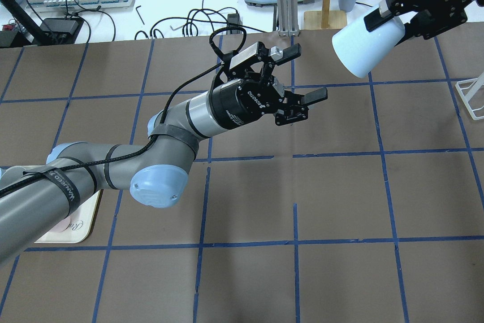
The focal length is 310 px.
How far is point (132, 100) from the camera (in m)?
0.994
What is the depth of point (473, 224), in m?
0.779
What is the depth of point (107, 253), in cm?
80.0
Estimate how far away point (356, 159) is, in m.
0.870
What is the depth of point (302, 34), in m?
1.073
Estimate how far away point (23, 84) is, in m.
1.050
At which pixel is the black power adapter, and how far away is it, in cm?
(54, 31), 122.2 cm
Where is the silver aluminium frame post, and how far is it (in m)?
(288, 10), 0.970 m
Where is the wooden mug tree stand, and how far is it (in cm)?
(326, 18), 114.8 cm
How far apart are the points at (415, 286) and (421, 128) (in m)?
0.432
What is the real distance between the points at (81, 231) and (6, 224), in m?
0.543
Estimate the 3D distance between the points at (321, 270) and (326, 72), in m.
0.600
